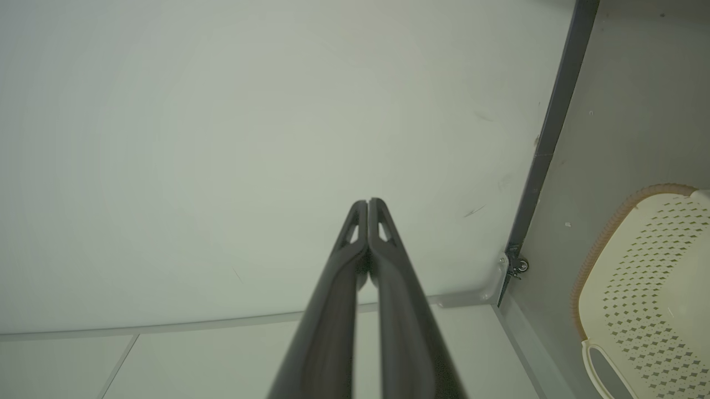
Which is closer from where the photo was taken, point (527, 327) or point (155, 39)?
point (155, 39)

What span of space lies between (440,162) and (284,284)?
55.2cm

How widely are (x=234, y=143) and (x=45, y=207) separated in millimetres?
463

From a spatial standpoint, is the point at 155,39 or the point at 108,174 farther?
the point at 108,174

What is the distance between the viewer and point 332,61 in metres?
0.476

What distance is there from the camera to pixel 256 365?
29.64 inches

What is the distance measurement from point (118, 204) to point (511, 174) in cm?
90.0

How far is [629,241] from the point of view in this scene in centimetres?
35.5

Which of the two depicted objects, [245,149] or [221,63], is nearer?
[221,63]

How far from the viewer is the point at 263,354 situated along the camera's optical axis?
77.5cm

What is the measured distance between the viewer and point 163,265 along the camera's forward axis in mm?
715

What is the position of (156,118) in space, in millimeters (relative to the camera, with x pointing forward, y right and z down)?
(500, -362, -149)

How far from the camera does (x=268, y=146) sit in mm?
557

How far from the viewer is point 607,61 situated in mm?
464

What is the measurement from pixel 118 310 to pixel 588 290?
1.148 metres

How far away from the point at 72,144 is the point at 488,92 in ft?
2.655

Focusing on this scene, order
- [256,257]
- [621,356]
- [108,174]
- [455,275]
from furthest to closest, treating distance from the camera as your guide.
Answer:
1. [455,275]
2. [256,257]
3. [108,174]
4. [621,356]

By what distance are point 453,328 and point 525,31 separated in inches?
30.20

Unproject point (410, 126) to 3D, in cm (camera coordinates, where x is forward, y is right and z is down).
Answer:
(56.2, 11.7, -14.9)

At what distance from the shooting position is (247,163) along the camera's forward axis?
1.886 feet

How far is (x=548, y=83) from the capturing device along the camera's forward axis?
1.751 feet

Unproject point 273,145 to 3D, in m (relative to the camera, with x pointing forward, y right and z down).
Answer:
(0.557, -0.160, -0.109)

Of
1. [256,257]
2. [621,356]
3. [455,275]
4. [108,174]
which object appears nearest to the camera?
[621,356]
